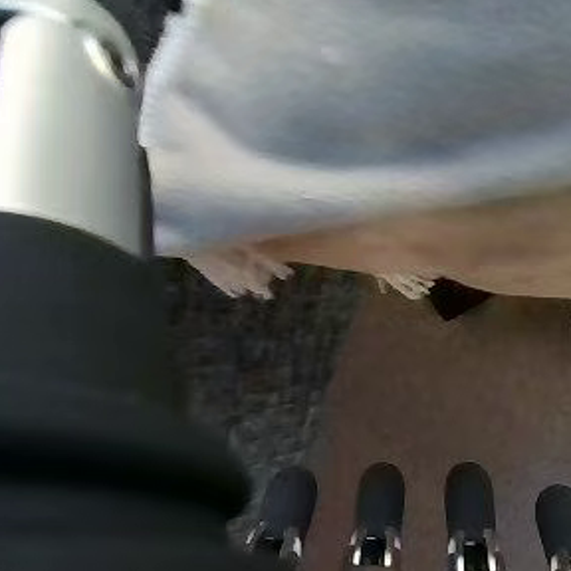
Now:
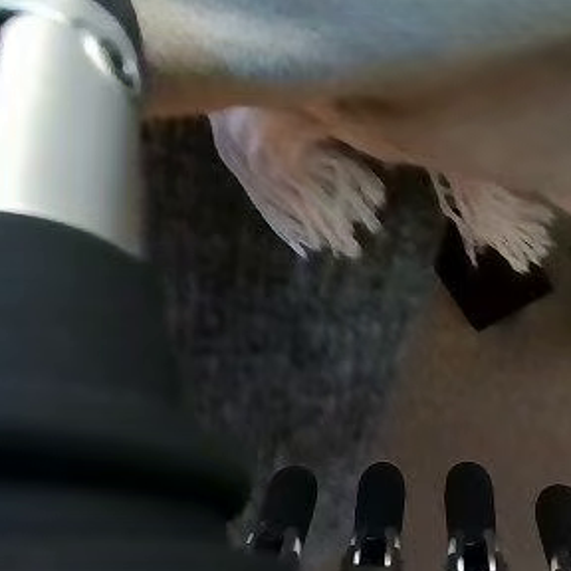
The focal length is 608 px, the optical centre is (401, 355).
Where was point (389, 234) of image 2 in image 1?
[315, 269]
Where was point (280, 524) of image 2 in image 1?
on the gripper
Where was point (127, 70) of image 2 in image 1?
on the gripper
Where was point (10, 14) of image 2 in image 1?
on the gripper
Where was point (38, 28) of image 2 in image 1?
on the gripper
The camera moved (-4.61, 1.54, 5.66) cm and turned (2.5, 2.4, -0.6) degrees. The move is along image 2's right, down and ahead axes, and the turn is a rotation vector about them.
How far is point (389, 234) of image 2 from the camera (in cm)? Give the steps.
Same point in image 1: (315, 269)
Lens distortion: small
Corrected for the turn = (315, 269) rotated by (-2.5, -2.4, 0.6) degrees = (290, 294)
Disparity in x = 290 - 389 = -99 px
Pixels from centre = 290 - 401 = -111 px
Depth = (focal length · move right - pixels from centre · move ahead) / disparity = (608 · (-4.61) - (-111) · 5.66) / (-99) = (-2802.88 - (-628.26)) / (-99) = -2174.62 / (-99) = 22.0 cm
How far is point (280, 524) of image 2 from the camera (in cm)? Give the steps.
Same point in image 1: it moves with the camera, so can't triangulate
Estimated depth ≈ 14.7 cm
